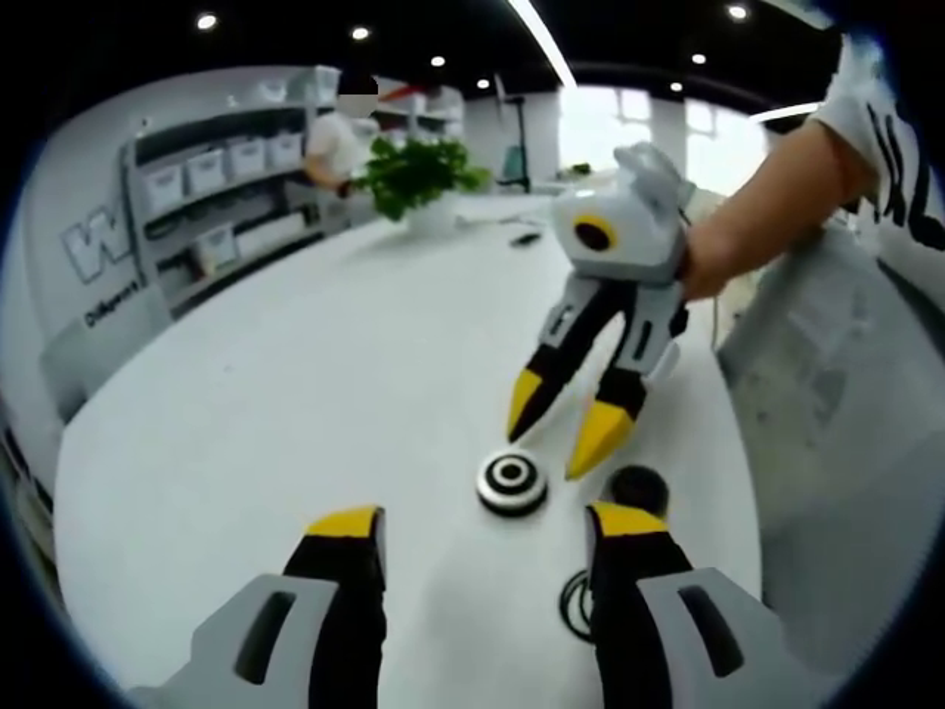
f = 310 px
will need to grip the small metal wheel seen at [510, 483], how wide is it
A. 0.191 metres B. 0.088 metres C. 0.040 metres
C. 0.040 metres
